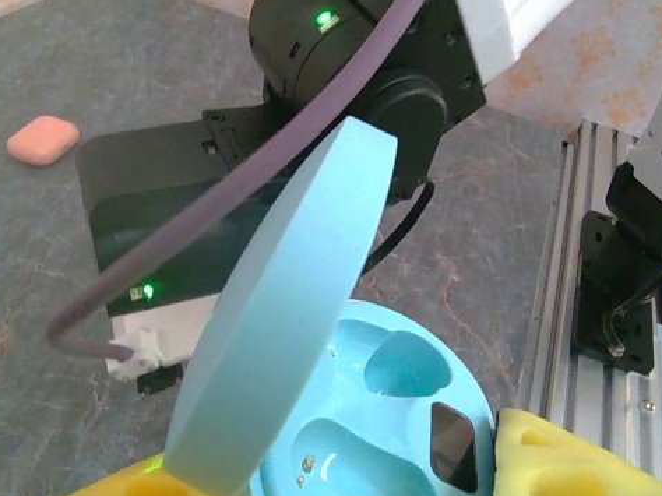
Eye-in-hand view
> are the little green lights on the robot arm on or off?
they're on
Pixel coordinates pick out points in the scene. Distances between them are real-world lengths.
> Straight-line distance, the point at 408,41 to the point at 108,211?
approximately 4.5 in
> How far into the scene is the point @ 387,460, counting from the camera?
approximately 3.1 in
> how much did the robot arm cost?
can't tell from the photo
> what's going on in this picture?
yellow gripper fingers are holding a light blue piece up next to a round blue tray with compartments, with a black and white robot arm and a small pink object on the grey surface behind.
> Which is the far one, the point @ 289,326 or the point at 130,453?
the point at 130,453
